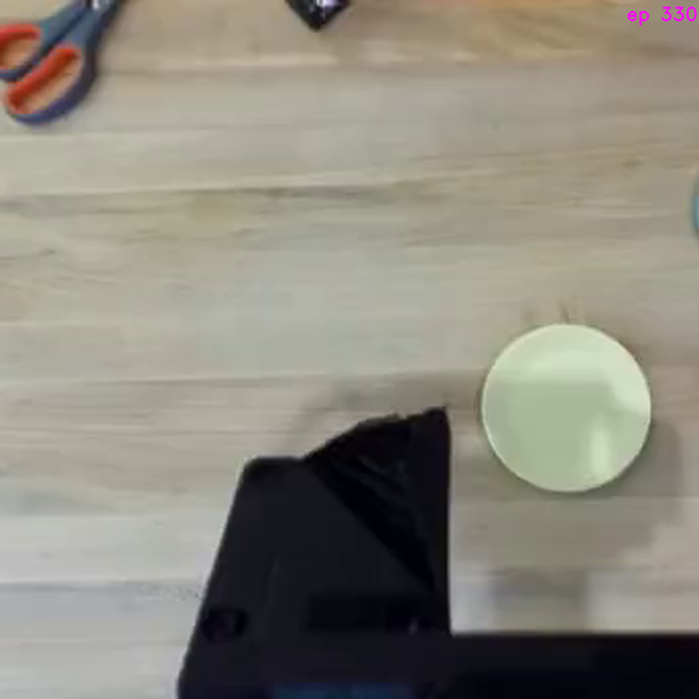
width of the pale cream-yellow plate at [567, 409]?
11.8 centimeters
